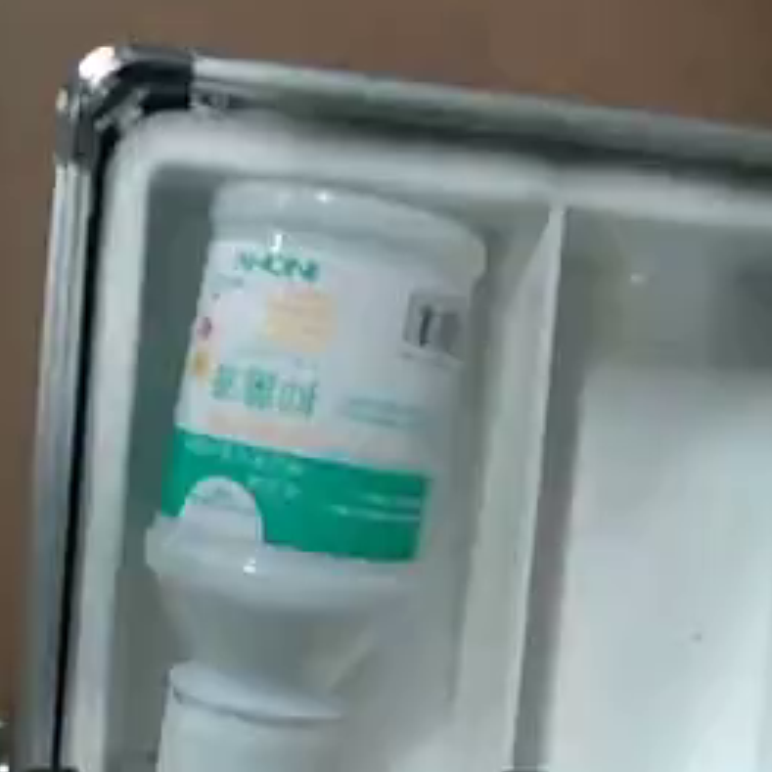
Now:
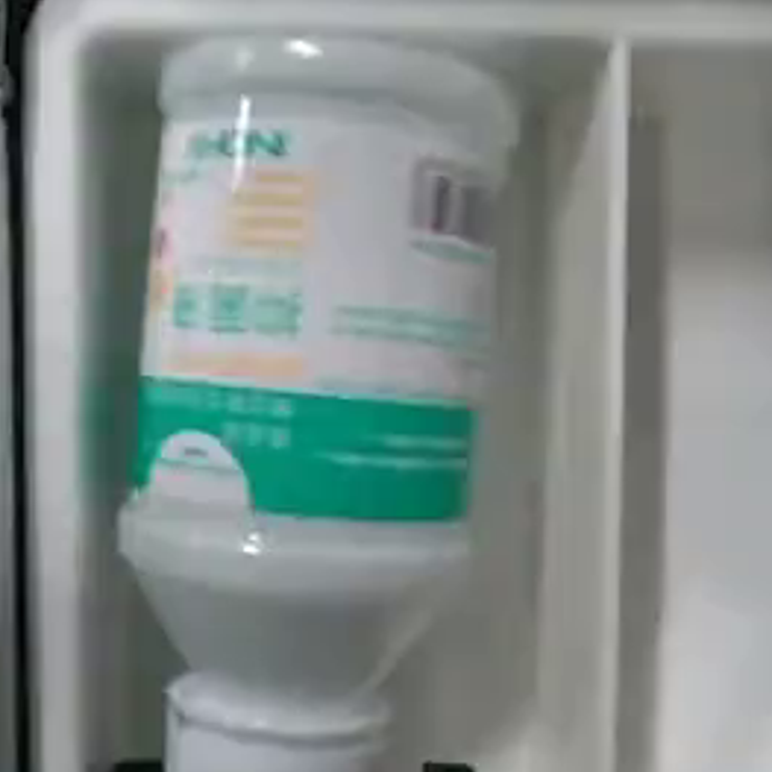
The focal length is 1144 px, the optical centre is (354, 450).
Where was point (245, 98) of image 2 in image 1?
[279, 231]
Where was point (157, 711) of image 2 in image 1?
[158, 690]
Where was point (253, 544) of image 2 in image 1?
[252, 565]
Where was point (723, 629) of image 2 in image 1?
[605, 658]
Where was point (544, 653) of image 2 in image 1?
[464, 667]
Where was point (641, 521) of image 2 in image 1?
[547, 567]
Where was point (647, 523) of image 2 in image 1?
[552, 570]
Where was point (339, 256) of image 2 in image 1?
[341, 356]
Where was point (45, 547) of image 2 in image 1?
[92, 558]
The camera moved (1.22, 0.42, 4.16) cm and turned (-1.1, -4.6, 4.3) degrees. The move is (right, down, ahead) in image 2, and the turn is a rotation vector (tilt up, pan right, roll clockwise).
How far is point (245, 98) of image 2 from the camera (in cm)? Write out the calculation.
In image 1: (279, 231)
Lens distortion: small
Corrected for the turn = (279, 231) rotated by (1.1, 4.6, -4.3) degrees = (354, 212)
Shift in y = 212 − 98 = 114 px
Pixels from centre = 212 − 450 = -238 px
Depth = (focal length × move down − pixels from centre × move ahead) ÷ shift = (1144 × 0.42 − (-238) × 4.16) ÷ 114 = (480.48 − (-990.08)) ÷ 114 = 1470.56 ÷ 114 = 12.9 cm
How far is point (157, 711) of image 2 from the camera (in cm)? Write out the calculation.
In image 1: (158, 690)
Lens distortion: small
Corrected for the turn = (158, 690) rotated by (1.1, 4.6, -4.3) degrees = (269, 675)
Shift in x = 269 − 157 = 112 px
Pixels from centre = 269 − 354 = -85 px
Depth = (focal length × move right − pixels from centre × move ahead) ÷ shift = (1144 × 1.22 − (-85) × 4.16) ÷ 112 = (1395.68 − (-353.6)) ÷ 112 = 1749.28 ÷ 112 = 15.6 cm
